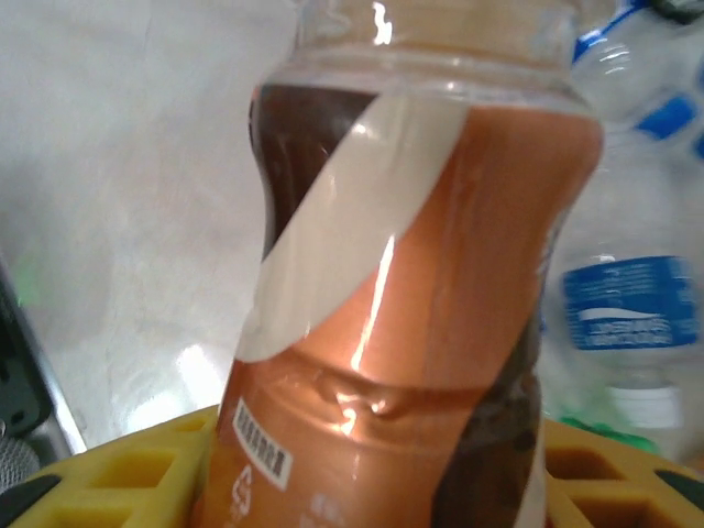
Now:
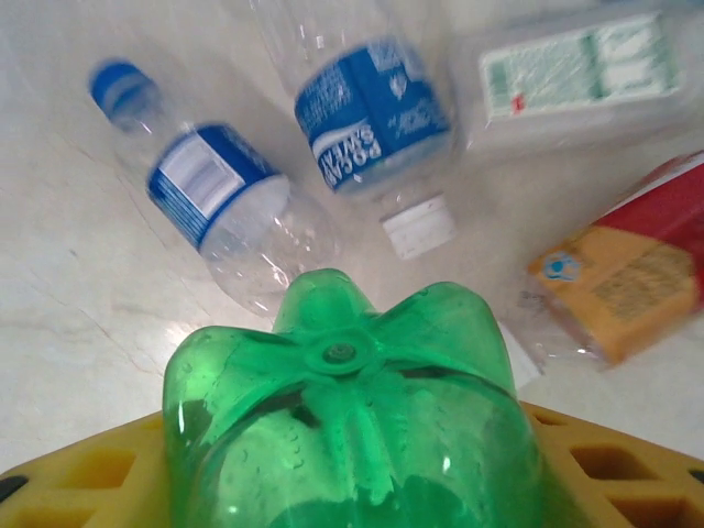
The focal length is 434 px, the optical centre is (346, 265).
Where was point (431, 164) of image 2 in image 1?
[681, 362]
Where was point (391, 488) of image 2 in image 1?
out of view
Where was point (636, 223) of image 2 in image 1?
out of view
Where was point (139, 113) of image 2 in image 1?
hidden
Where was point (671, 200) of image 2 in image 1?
out of view
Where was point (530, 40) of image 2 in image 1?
out of view
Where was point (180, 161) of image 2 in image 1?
hidden
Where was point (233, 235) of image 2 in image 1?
hidden
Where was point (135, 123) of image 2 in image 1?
hidden
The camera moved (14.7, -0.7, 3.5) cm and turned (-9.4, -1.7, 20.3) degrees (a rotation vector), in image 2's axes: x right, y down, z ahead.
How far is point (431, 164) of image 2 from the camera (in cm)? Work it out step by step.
In image 1: (681, 362)
Lens distortion: small
Corrected for the turn = (681, 362) rotated by (9.4, 1.7, -20.3) degrees = (702, 166)
Disparity in x = 702 - 431 = 271 px
Pixels from centre = 702 - 346 = 356 px
Depth = (focal length · move right - pixels from centre · move ahead) / disparity = (434 · 14.7 - 356 · 3.5) / 271 = (6379.8 - 1246) / 271 = 5133.8 / 271 = 18.9 cm
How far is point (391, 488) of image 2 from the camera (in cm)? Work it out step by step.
In image 1: out of view, so can't triangulate
Estimated depth ≈ 5.9 cm
